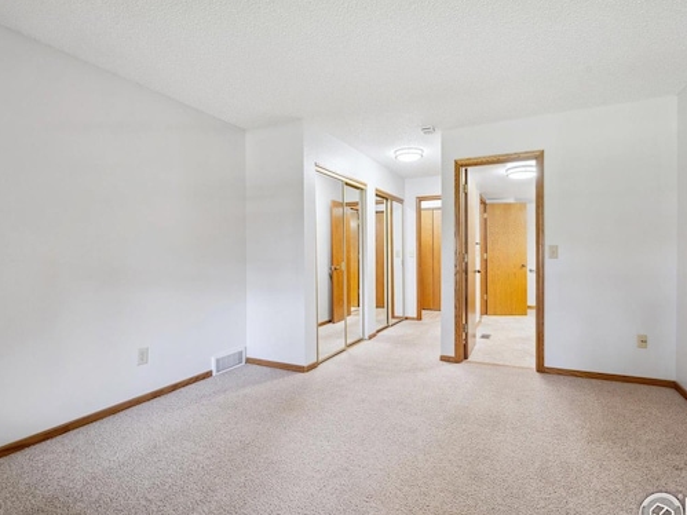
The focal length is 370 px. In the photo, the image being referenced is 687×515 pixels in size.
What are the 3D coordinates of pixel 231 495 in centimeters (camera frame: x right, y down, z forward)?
(-51, 111, 174)

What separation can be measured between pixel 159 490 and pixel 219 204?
95.9 inches

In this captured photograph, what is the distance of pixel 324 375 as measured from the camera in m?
3.46

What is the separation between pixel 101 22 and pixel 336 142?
231 cm

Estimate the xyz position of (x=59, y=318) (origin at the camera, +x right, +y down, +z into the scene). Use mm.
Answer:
(-1760, 389, 2447)

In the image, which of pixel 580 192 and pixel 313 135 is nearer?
pixel 580 192

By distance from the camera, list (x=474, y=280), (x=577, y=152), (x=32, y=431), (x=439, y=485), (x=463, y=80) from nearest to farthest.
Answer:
(x=439, y=485) < (x=32, y=431) < (x=463, y=80) < (x=577, y=152) < (x=474, y=280)

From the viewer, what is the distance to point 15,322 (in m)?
2.26

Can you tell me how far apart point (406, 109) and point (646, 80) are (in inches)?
70.3

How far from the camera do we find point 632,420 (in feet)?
7.57

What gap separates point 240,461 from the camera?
2.03 meters

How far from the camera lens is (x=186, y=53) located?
8.18 ft

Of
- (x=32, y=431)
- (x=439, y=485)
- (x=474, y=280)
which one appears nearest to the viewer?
(x=439, y=485)

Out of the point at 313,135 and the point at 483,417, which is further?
the point at 313,135

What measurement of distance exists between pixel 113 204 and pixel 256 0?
66.7 inches

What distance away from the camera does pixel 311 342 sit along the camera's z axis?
3.68 metres

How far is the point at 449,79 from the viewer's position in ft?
8.85

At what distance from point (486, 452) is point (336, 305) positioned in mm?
2832

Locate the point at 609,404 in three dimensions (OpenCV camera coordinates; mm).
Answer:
(1951, 1077, 2573)

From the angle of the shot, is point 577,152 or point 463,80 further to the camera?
point 577,152

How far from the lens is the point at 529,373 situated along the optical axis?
130 inches

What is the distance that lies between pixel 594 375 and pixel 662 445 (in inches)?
45.7

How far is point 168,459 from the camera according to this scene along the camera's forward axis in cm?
209
